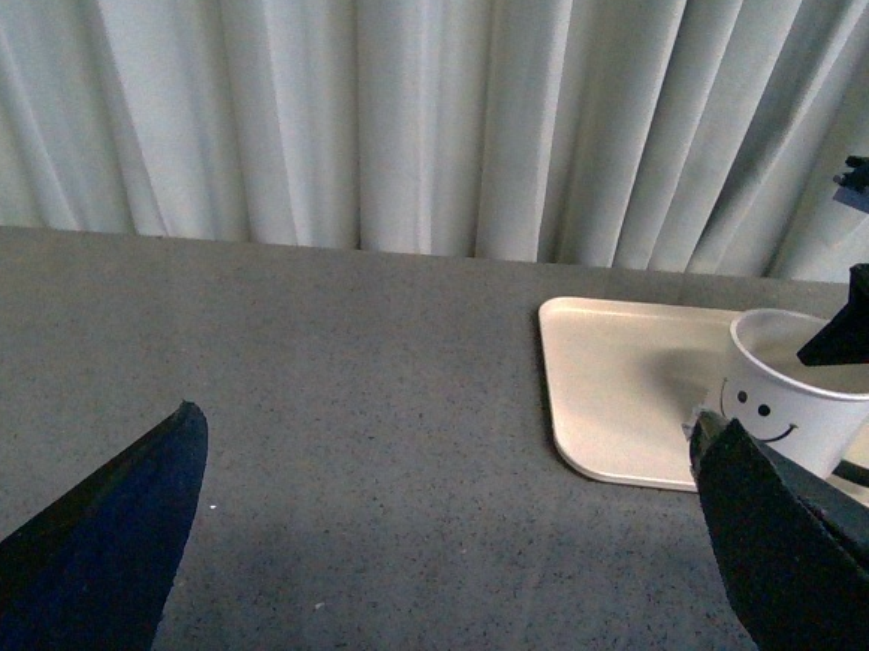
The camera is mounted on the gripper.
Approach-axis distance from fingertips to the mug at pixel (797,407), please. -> 19.5 centimetres
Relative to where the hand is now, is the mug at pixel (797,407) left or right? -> right
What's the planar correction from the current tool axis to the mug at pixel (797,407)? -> 23.4 centimetres to the right and 16.1 centimetres down
